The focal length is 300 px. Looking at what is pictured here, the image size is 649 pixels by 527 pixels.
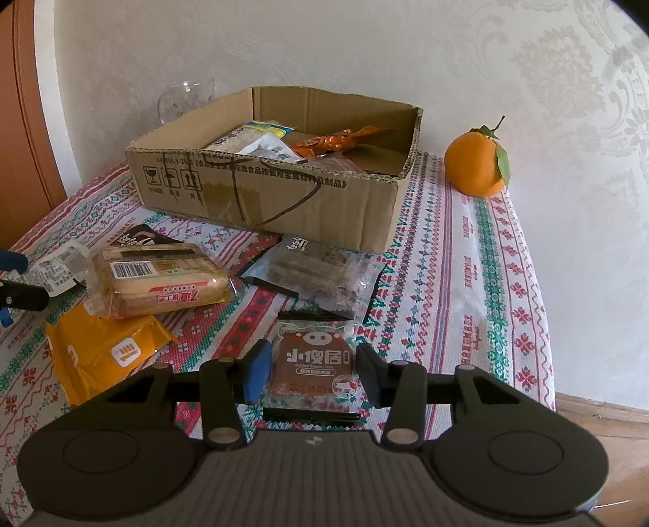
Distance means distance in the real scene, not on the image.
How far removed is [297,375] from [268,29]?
47.4cm

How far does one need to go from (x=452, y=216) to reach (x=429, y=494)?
0.29 m

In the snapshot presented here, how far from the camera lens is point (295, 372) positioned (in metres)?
0.13

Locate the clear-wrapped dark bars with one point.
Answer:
(316,272)

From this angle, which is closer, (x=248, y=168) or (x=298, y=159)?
(x=248, y=168)

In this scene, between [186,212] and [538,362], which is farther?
[186,212]

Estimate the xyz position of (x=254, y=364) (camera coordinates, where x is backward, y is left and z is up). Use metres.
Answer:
(-0.100, 0.021, -0.030)

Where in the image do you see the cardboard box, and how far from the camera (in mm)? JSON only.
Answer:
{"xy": [268, 195], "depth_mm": 212}

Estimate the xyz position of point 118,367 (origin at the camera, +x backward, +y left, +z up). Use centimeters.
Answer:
(-13.9, 11.0, -5.0)

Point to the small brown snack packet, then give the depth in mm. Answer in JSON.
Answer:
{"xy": [314, 363], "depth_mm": 131}

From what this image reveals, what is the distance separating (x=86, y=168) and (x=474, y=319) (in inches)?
40.79

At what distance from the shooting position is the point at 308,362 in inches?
5.16

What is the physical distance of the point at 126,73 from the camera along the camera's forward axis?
1.477 feet

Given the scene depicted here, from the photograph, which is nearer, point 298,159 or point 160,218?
point 160,218

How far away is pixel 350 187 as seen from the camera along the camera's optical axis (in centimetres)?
18.6

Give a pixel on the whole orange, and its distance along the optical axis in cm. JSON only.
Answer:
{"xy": [477, 164], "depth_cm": 29.2}

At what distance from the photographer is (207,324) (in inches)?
7.12

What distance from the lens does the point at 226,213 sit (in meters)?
0.24

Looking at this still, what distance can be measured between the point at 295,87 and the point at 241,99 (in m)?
0.08

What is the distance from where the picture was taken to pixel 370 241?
0.693 ft

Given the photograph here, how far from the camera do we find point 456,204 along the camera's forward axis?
12.08 inches
